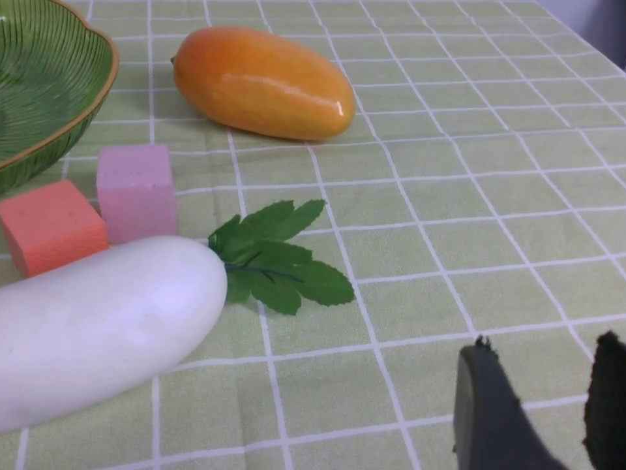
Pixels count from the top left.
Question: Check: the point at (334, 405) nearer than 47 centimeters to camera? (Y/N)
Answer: Y

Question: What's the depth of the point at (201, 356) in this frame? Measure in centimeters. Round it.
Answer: 25

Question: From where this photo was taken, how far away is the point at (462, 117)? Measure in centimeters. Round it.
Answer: 42

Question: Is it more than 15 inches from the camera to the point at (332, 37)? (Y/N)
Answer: Y

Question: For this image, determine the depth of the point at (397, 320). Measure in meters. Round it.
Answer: 0.28

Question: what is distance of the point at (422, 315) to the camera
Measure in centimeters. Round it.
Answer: 28

